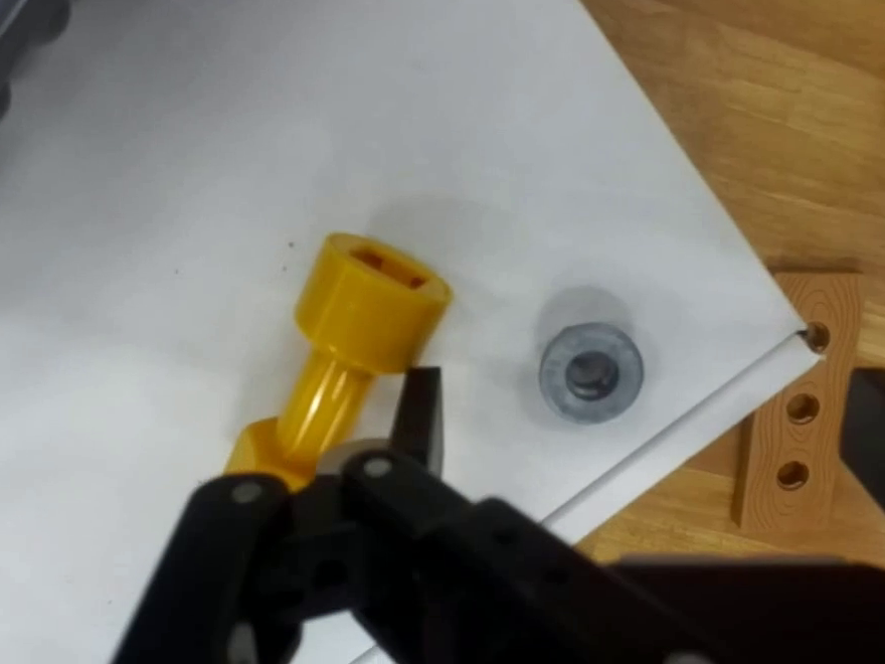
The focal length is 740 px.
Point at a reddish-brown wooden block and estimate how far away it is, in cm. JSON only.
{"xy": [797, 440], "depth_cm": 31.3}
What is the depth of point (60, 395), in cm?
17.5
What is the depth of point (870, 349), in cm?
31.2
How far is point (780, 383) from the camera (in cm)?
18.7
